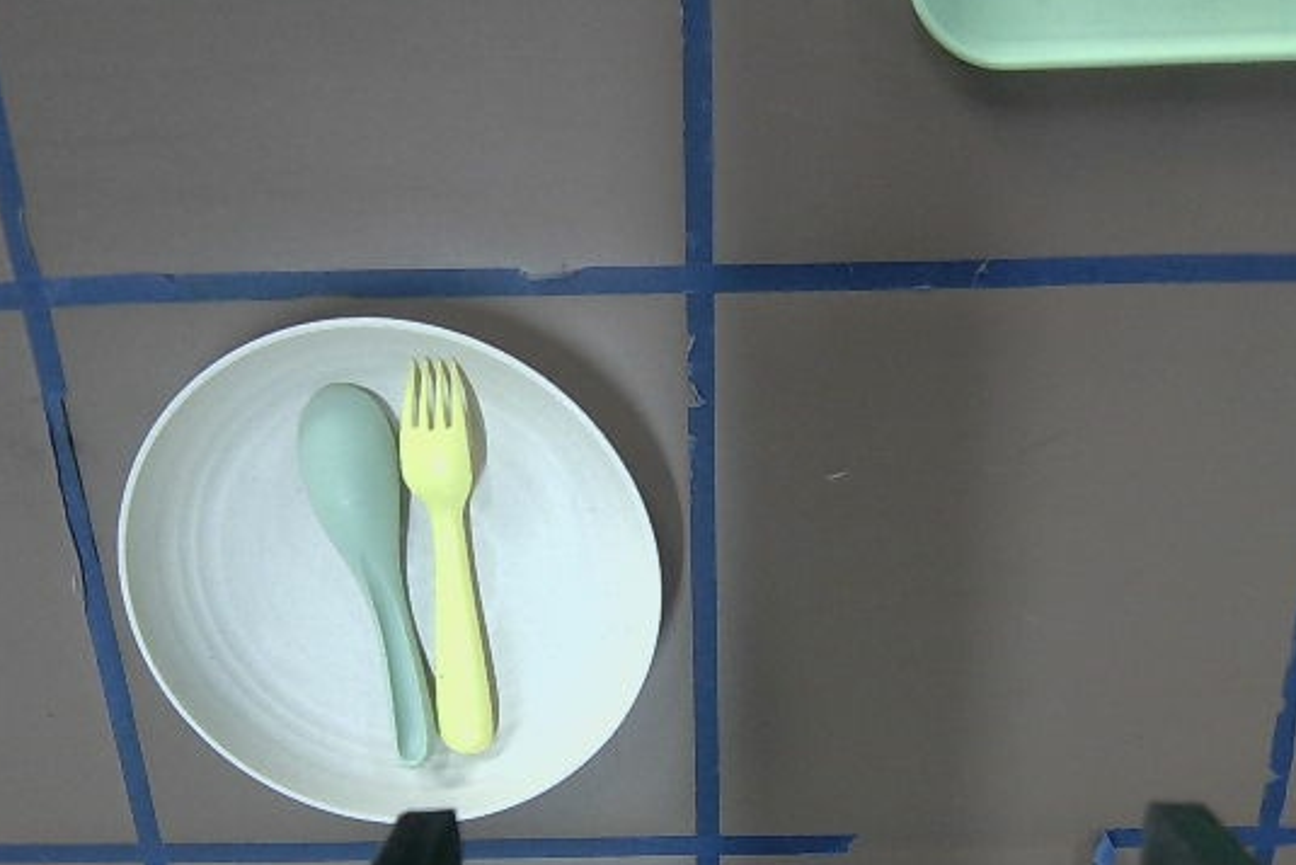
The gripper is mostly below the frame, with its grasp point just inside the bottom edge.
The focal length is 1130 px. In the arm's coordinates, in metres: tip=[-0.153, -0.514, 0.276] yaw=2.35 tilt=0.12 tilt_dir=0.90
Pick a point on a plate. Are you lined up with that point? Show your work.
Plate: pixel (241, 585)
Spot straight below the gripper: (753, 425)
Gap right in the picture ≈ -0.197 m
Gap up in the picture ≈ -0.057 m
Picture right, in the arm's axes = (cos(yaw), sin(yaw)) = (cos(2.35), sin(2.35)) = (-0.703, 0.711)
Picture up, in the arm's axes = (-sin(yaw), cos(yaw)) = (-0.711, -0.703)
Move = gap right × picture right + gap up × picture up = -0.197 × (-0.703, 0.711) + (-0.057) × (-0.711, -0.703) = (0.179, -0.100) m
Goal = tip + move = (-0.153, -0.514) + (0.179, -0.100) = (0.026, -0.614) m
Distance to move = √(0.179² + (-0.100)²) = 0.205 m
Lined up (within 0.02 m)? 0.205 ≥ 0.02, so no
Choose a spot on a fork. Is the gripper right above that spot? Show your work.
Fork: pixel (451, 585)
Spot straight below the gripper: (753, 425)
Gap right in the picture ≈ -0.115 m
Gap up in the picture ≈ -0.057 m
Picture right, in the arm's axes = (cos(yaw), sin(yaw)) = (cos(2.35), sin(2.35)) = (-0.703, 0.711)
Picture up, in the arm's axes = (-sin(yaw), cos(yaw)) = (-0.711, -0.703)
Move = gap right × picture right + gap up × picture up = -0.115 × (-0.703, 0.711) + (-0.057) × (-0.711, -0.703) = (0.121, -0.042) m
Goal = tip + move = (-0.153, -0.514) + (0.121, -0.042) = (-0.032, -0.556) m
Distance to move = √(0.121² + (-0.042)²) = 0.128 m
Lined up (within 0.02 m)? 0.128 ≥ 0.02, so no
